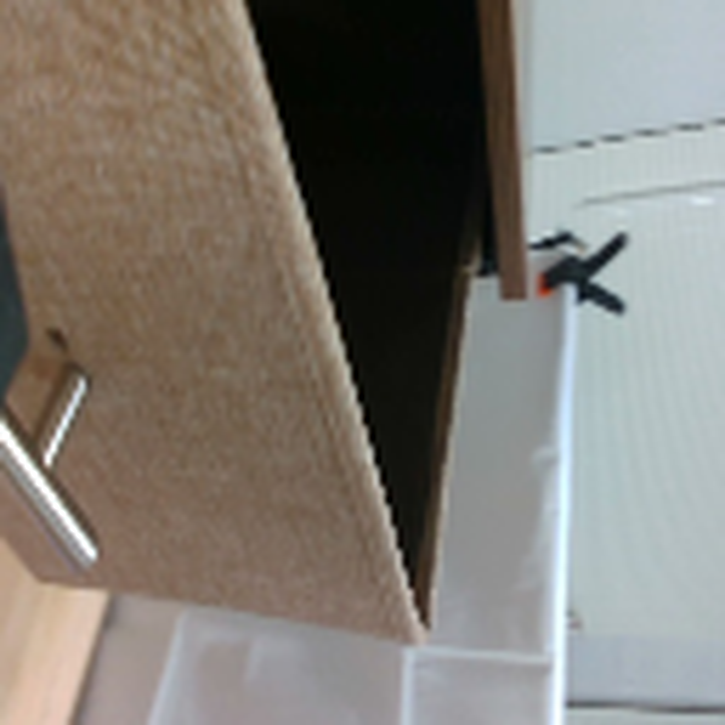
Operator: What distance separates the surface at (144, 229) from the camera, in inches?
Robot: That's 7.2 in.
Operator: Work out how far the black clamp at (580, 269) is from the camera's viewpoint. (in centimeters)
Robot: The black clamp at (580, 269) sits about 81.6 cm away.
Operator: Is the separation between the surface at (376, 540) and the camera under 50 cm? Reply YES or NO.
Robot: YES.
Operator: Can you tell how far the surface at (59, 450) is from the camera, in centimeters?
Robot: The camera is 22.4 cm from the surface at (59, 450).
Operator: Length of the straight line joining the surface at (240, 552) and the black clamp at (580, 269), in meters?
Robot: Roughly 0.629 m in a straight line.
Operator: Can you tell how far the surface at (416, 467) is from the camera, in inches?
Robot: That's 12.6 in.
